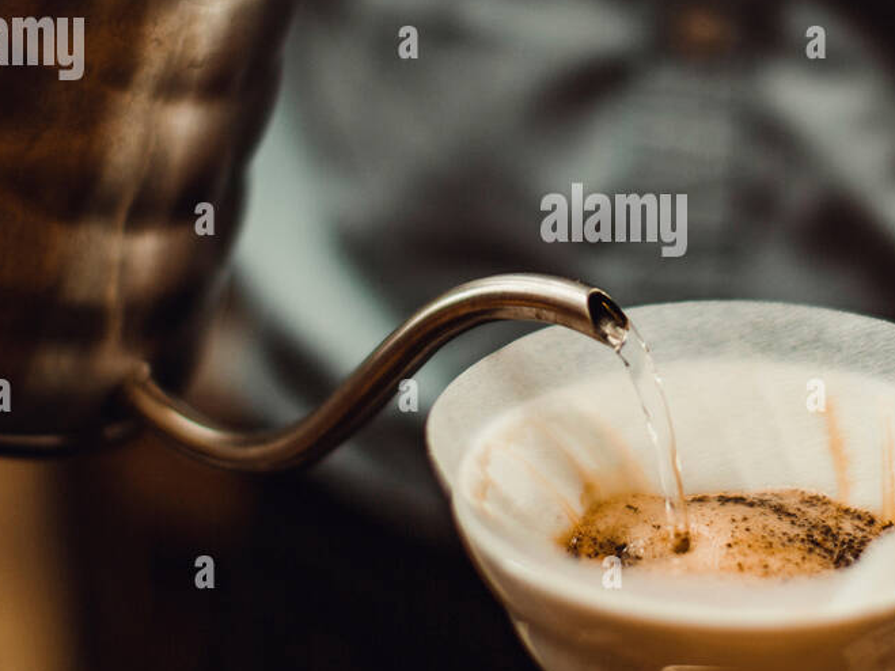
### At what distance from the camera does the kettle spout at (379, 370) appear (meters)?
0.340 meters.

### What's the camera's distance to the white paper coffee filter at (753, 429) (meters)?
0.352 meters.

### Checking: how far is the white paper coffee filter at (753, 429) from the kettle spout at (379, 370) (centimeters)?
7.8 centimeters.

